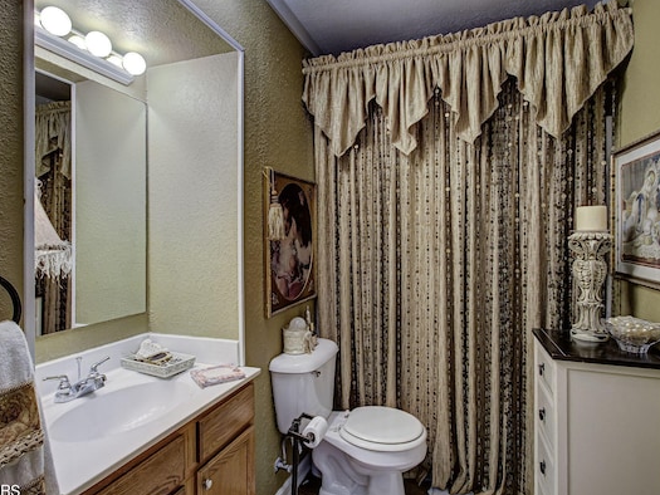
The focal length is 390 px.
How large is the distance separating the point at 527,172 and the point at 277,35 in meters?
1.57

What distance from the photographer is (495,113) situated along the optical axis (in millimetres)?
2299

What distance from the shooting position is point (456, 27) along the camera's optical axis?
2.39 meters

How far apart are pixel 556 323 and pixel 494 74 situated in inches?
54.2

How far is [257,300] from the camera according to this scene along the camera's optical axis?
6.11ft

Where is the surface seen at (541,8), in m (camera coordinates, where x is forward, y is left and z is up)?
(2.23, -1.16, 1.32)

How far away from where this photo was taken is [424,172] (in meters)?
2.40

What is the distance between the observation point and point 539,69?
2.08 metres

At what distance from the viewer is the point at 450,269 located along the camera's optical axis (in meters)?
2.38

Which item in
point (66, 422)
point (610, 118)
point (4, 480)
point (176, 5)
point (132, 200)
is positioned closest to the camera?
point (4, 480)

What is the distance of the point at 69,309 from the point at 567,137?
2.54 m

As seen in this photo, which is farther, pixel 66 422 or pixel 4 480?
pixel 66 422

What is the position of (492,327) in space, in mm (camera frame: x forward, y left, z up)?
(2280, -916, -454)

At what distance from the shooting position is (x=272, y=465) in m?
2.01

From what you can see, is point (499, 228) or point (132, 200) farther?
point (499, 228)

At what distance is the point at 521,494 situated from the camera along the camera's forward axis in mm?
2223

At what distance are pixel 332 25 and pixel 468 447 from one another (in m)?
2.61

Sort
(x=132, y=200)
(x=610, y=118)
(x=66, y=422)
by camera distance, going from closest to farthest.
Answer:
(x=66, y=422)
(x=132, y=200)
(x=610, y=118)

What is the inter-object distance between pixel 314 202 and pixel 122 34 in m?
1.36

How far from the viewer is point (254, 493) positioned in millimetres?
1677

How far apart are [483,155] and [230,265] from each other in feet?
5.13

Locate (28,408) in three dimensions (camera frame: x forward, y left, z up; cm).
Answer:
(72, 58, -31)
